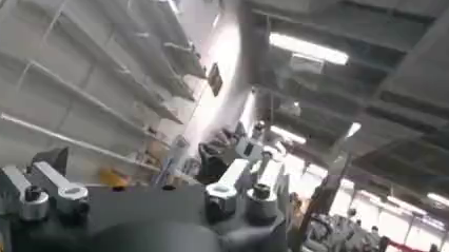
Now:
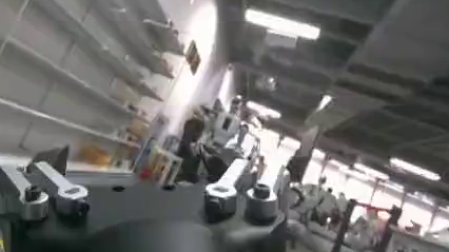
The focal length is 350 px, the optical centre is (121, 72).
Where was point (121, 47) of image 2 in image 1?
[143, 70]
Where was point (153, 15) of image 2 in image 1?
[175, 38]
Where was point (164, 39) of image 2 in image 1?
[186, 62]
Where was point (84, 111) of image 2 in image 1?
[104, 133]
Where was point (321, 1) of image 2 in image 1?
[349, 26]
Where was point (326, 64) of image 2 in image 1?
[354, 90]
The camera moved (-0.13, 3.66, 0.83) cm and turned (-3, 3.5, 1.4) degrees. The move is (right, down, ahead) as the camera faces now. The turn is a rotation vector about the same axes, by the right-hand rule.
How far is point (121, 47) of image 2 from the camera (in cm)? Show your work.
In image 1: (143, 70)
Lens distortion: small
Without the rotation = (143, 70) rotated by (3, -3.5, -1.4) degrees = (121, 51)
Parallax in y = 51 - 47 = 4 px, too small to triangulate
Estimated depth ~ 354.5 cm
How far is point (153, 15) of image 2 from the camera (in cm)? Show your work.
In image 1: (175, 38)
Lens distortion: small
Without the rotation = (175, 38) rotated by (3, -3.5, -1.4) degrees = (152, 19)
Parallax in y = 19 - 15 = 4 px, too small to triangulate
Estimated depth ~ 338.3 cm
